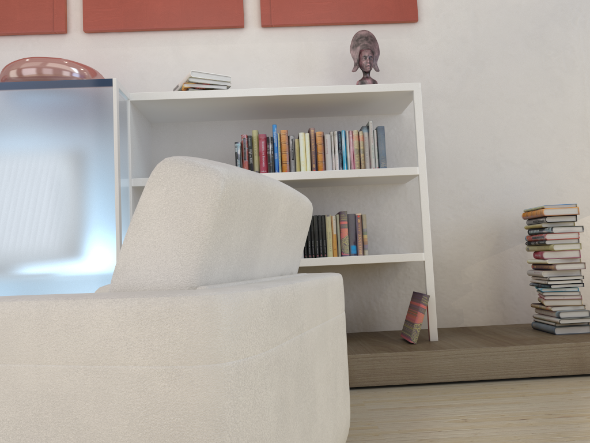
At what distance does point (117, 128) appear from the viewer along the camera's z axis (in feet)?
8.23

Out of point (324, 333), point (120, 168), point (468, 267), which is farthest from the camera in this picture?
point (468, 267)

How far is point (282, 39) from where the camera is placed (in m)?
3.26

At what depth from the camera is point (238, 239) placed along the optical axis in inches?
42.4

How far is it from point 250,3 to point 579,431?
9.49 feet

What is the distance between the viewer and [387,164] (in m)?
3.22

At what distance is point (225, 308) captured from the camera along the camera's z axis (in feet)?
2.73

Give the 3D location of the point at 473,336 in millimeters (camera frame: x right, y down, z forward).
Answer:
(971, 626, 2782)

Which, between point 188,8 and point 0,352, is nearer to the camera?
point 0,352

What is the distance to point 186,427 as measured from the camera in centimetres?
80

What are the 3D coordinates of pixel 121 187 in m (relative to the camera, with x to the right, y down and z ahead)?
(-0.87, -0.17, 2.54)

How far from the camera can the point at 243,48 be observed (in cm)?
325

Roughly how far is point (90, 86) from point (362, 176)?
1.45 metres

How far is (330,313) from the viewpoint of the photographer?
134 centimetres

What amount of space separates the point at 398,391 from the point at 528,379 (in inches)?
25.8

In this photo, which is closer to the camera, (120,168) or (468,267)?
(120,168)

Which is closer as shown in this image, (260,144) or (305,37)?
(260,144)

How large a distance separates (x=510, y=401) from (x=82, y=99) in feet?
7.83

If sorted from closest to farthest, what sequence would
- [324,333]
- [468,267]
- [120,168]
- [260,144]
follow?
[324,333], [120,168], [260,144], [468,267]

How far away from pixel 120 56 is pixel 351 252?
1.91 metres

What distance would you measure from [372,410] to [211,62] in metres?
2.28

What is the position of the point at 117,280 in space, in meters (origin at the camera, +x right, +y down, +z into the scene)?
(-0.35, 0.12, 1.01)

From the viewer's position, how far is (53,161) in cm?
248
